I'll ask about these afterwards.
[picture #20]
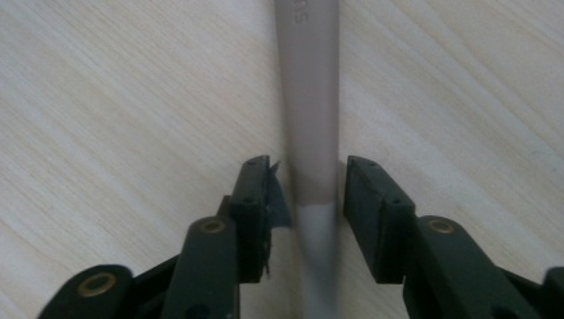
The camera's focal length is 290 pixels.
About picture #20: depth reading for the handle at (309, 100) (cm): 10.5
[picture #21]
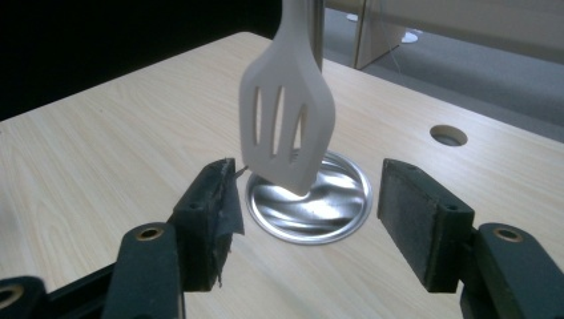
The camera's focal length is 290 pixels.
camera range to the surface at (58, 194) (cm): 35.3
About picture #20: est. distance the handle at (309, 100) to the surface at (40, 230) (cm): 12.0
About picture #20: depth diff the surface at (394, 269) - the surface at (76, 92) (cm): -4.6
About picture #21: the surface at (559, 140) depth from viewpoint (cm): 149.5
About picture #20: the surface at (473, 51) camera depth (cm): 11.9
